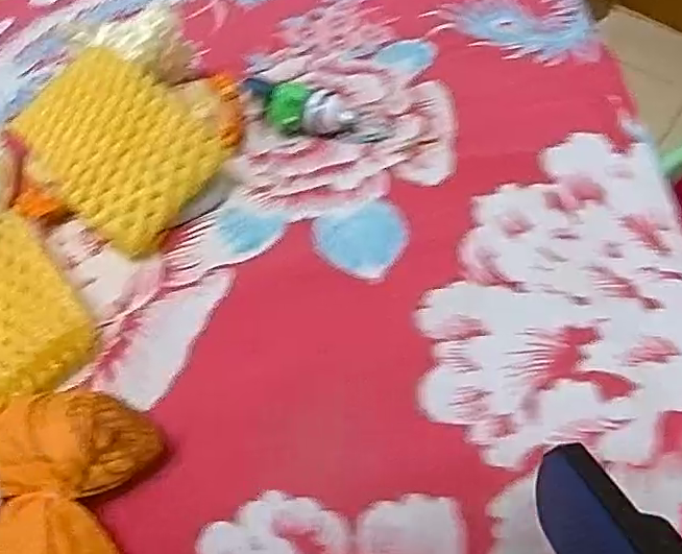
camera to the table located at <346, 337> distance pls
(Unit: millimeters)
=> Approx. 200 mm.
camera to the green wrapper located at <294, 100> distance pls
(Unit: millimeters)
=> Approx. 258 mm.
camera to the spot at <295, 342> distance pls
(Unit: millimeters)
=> Approx. 200 mm.
